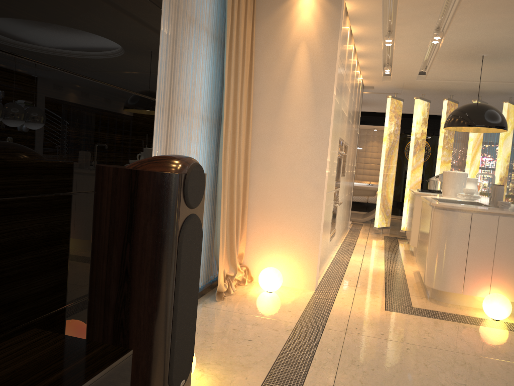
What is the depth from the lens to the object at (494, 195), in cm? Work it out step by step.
Edge pixels: (497, 184), (492, 206)
True size across the view ≈ 21.3 cm
Size in pixels = √((497 - 492)² + (206 - 184)²) = 23 px
Focal length ≈ 450 px
Depth = focal length · true size / size in pixels = 450 · 21.3 / 23 = 416.7 cm
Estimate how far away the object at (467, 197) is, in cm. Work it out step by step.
Edge pixels: (456, 196), (481, 198)
True size across the view ≈ 28.2 cm
Size in pixels = √((481 - 456)² + (198 - 196)²) = 25 px
Depth = focal length · true size / size in pixels = 450 · 28.2 / 25 = 507.6 cm
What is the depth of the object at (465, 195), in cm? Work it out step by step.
Edge pixels: (457, 195), (480, 195)
True size across the view ≈ 26.5 cm
Size in pixels = 480 - 457 = 23 px
Depth = focal length · true size / size in pixels = 450 · 26.5 / 23 = 518.5 cm
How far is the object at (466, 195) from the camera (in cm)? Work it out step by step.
Edge pixels: (457, 195), (479, 194)
True size across the view ≈ 25.7 cm
Size in pixels = √((479 - 457)² + (195 - 194)²) = 22 px
Depth = focal length · true size / size in pixels = 450 · 25.7 / 22 = 525.7 cm
